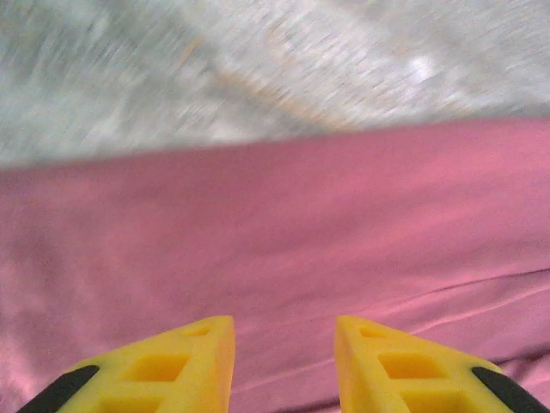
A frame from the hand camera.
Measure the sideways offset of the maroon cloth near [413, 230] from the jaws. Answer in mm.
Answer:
Close to 58 mm to the right.
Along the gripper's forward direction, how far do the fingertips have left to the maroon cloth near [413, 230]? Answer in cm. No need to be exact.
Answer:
6 cm.
